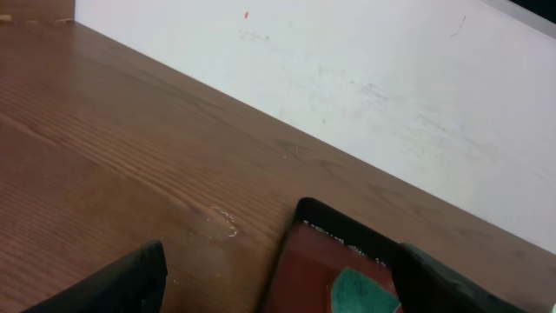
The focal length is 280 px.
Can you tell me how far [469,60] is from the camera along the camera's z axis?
1.611ft

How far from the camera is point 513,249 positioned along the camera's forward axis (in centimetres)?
57.3

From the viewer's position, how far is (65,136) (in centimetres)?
31.9

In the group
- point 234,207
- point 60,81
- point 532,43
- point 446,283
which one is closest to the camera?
point 446,283

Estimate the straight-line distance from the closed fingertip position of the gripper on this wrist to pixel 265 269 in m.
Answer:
0.210

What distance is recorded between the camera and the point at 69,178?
0.278 m

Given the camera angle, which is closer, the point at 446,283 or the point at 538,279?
the point at 446,283

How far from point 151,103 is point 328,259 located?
0.353 m

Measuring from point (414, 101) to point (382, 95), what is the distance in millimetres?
62

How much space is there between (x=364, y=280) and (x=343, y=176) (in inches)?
9.88

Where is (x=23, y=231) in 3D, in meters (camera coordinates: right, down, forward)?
(-0.203, 0.059, 0.222)

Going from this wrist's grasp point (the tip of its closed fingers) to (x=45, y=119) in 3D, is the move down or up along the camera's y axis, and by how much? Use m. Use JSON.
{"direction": "up", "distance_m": 0.077}

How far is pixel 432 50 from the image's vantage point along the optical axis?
49.3 centimetres

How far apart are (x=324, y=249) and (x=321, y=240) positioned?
0.55 inches

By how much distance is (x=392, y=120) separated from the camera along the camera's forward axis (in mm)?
561

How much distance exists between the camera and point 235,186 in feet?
1.223

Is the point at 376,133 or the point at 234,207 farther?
the point at 376,133

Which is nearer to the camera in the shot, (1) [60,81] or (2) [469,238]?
(1) [60,81]

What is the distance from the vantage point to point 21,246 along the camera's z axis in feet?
0.700

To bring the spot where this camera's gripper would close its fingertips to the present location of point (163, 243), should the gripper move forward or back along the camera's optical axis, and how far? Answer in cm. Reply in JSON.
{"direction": "forward", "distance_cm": 17.0}

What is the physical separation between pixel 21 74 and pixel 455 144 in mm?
730

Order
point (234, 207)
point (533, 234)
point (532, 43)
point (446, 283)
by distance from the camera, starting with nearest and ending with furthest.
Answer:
point (446, 283) < point (234, 207) < point (532, 43) < point (533, 234)

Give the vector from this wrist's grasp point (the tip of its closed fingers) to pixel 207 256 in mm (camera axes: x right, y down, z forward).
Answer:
(-70, 63, 177)

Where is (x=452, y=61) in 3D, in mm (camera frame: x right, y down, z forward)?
(305, -170, 496)

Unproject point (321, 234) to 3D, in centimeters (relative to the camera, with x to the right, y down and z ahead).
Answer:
(5.1, 9.7, 35.4)

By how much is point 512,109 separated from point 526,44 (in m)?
0.114

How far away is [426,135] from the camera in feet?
1.851
